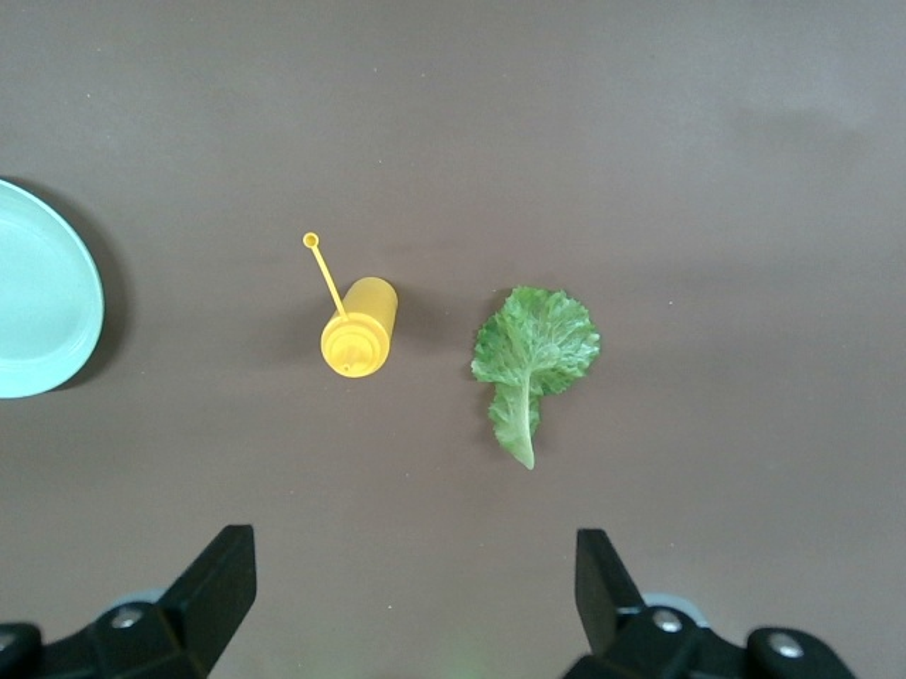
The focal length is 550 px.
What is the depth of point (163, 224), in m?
0.48
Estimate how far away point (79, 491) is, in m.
0.55
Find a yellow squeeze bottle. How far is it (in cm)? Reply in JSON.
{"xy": [357, 333], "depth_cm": 36.6}
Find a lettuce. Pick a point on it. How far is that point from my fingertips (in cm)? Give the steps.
Where the fingertips would meet: at (420, 540), depth ~ 16.4 cm
Lettuce: at (540, 343), depth ~ 51.3 cm
Forward = object depth - fingertip depth = 51.3 - 16.4 = 34.9 cm
Right of the fingertips ~ 8.9 cm
Down from the fingertips ~ -5.8 cm
Total distance = sqrt(forward**2 + right**2 + down**2) = sqrt(34.9**2 + 8.9**2 + (-5.8)**2) = 36.5 cm
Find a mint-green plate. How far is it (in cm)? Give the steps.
Position in the image: (51, 296)
Edges: (51, 210), (51, 388)
Size in pixels = 388 - 210 = 178 px
True size ~ 16.0 cm
Depth = focal length * true size / size in pixels = 550 * 16.0 / 178 = 49.4 cm
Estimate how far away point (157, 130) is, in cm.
46.1
